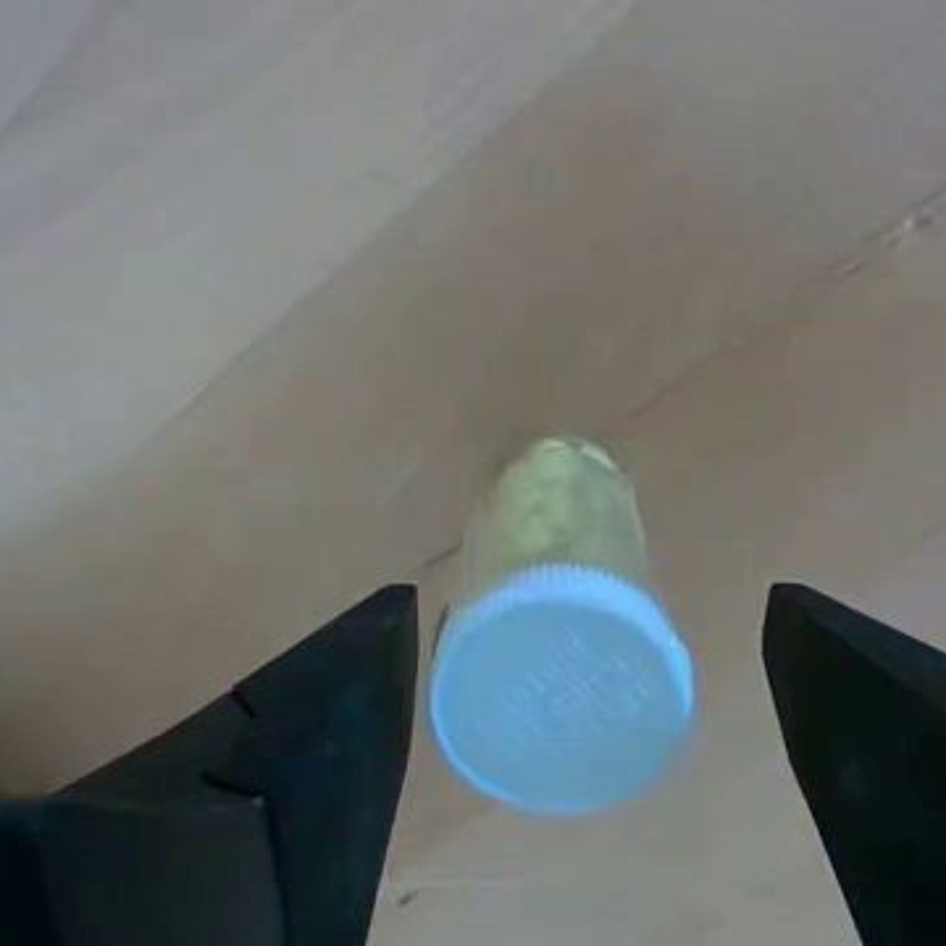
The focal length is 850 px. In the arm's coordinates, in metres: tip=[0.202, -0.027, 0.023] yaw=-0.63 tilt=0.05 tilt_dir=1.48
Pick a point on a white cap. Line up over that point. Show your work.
White cap: at (563, 674)
Spot straight below the gripper: (588, 628)
Error right in the image ≈ -0.004 m
Error up in the image ≈ 0.007 m (measured parallel to the ground, though from here the point appears below the landing spot)
Image right, in the arm's axes = (cos(yaw), sin(yaw)) = (cos(-0.63), sin(-0.63)) = (0.808, -0.589)
Image up, in the arm's axes = (-sin(yaw), cos(yaw)) = (0.589, 0.808)
Move = error right × image right + error up × image up = -0.004 × (0.808, -0.589) + 0.007 × (0.589, 0.808) = (0.001, 0.008) m
Goal = tip + move = (0.202, -0.027) + (0.001, 0.008) = (0.203, -0.019) m
Length of the move = √(0.001² + 0.008²) = 0.008 m
Lined up before moving (within 0.02 m)? 0.008 < 0.02, so yes
